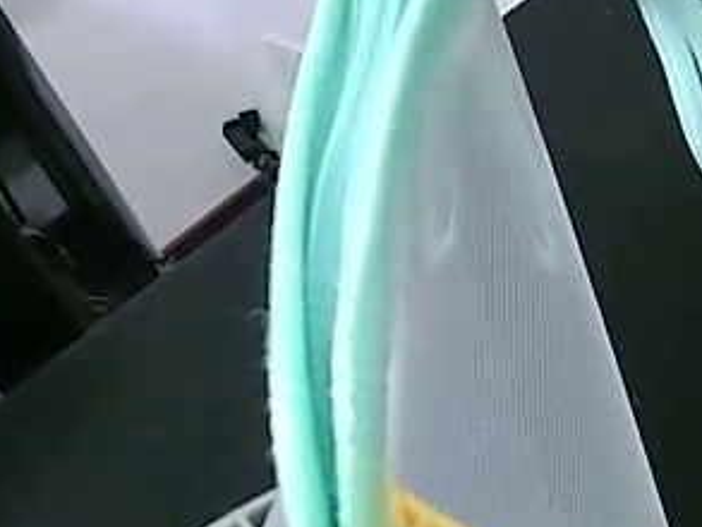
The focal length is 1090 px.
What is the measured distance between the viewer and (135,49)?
192.6cm

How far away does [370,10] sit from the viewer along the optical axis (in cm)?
14.9

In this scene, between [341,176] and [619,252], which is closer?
[341,176]

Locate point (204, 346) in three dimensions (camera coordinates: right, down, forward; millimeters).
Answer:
(-68, 38, 503)

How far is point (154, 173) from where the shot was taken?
203.9 cm

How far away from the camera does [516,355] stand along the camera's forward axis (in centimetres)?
17.1

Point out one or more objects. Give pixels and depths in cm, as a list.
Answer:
- pouch (346, 264): 13.1 cm

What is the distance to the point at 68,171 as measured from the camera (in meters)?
1.732

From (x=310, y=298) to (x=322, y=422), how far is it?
0.016 metres

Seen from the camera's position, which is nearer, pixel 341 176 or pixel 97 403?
pixel 341 176

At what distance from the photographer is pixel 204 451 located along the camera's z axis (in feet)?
1.458

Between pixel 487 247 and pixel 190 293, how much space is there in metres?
0.393

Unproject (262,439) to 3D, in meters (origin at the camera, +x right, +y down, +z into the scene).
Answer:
(-0.036, 0.071, 0.435)

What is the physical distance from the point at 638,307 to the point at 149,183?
171.1 centimetres

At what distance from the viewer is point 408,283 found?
14.0 cm

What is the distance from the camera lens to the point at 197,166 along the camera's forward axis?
206.6cm

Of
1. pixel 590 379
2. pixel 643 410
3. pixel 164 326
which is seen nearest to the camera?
pixel 590 379

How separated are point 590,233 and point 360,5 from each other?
32.6 cm
